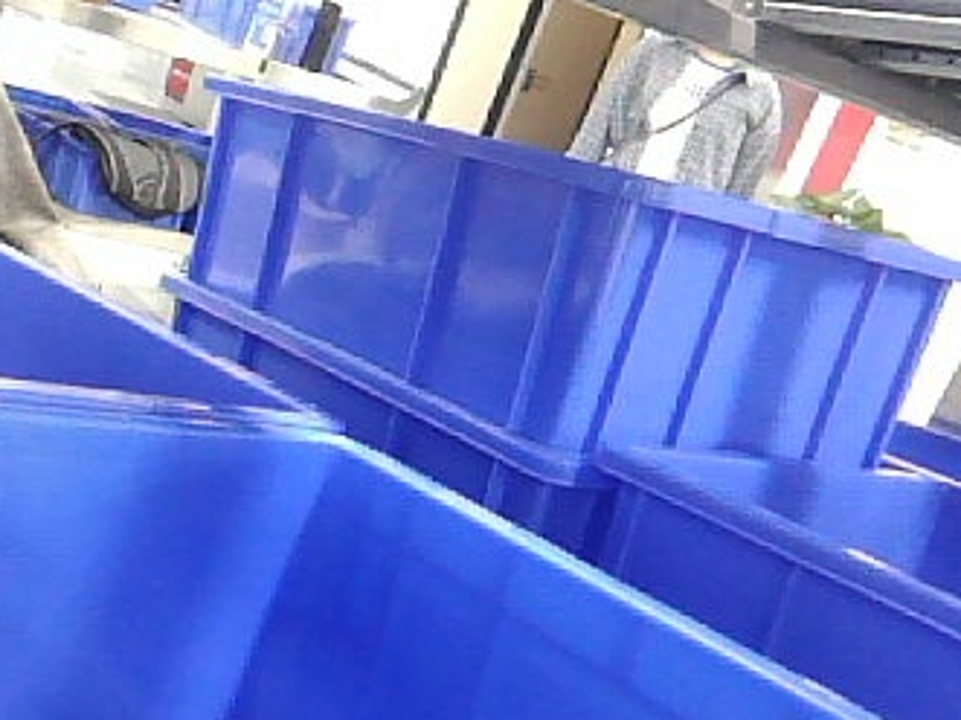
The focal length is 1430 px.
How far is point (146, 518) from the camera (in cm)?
63.0
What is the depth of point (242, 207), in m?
1.07
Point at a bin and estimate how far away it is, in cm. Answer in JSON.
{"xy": [587, 306], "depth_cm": 79.6}
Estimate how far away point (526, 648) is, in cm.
57.0
